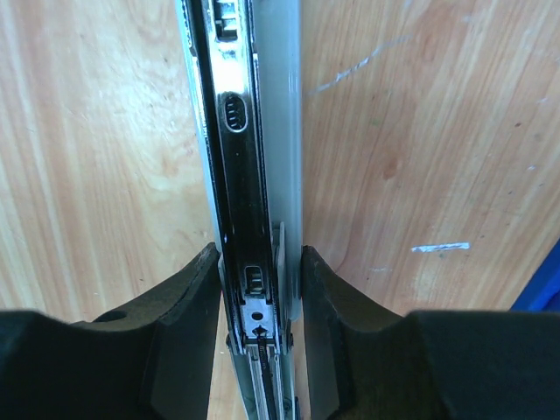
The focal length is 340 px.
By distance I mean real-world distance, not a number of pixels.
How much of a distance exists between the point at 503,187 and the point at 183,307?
13.6cm

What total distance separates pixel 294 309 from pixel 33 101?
128 mm

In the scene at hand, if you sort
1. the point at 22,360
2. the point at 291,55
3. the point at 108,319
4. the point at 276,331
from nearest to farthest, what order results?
the point at 22,360 → the point at 108,319 → the point at 291,55 → the point at 276,331

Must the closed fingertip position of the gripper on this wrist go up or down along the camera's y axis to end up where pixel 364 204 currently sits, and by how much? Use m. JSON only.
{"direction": "up", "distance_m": 0.021}

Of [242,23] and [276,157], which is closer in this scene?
[242,23]

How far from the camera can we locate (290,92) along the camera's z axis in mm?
99

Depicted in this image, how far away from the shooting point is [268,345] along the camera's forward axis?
119 millimetres

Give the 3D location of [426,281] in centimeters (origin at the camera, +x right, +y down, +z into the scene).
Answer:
(7.3, 3.6, 16.5)

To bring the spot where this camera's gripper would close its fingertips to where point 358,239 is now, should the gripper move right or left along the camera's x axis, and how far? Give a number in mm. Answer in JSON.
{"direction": "right", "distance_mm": 43}

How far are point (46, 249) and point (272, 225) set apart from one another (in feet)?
0.389

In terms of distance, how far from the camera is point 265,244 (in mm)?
103

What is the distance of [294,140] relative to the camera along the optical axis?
0.106 meters

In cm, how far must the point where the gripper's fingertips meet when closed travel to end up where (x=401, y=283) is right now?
7.1

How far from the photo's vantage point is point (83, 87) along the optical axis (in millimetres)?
125

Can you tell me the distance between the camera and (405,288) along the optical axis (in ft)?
0.549

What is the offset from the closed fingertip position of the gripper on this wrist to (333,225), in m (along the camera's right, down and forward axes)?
(0.031, -0.012, 0.002)

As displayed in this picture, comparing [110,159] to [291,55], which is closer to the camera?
[291,55]

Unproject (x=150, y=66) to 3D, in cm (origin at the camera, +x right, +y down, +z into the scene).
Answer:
(-4.6, -5.1, 12.2)

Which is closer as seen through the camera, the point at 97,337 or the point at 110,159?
the point at 97,337

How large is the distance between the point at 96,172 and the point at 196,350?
9.0cm

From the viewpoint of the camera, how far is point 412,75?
4.80 inches

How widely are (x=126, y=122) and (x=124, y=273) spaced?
7.5 centimetres

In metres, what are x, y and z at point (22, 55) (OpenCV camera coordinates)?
(-0.091, -0.054, 0.120)

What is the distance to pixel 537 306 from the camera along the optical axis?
0.528 feet

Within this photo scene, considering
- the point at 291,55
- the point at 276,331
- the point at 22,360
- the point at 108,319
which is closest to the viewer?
the point at 22,360

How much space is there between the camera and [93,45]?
11.9cm

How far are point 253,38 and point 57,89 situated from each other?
90 millimetres
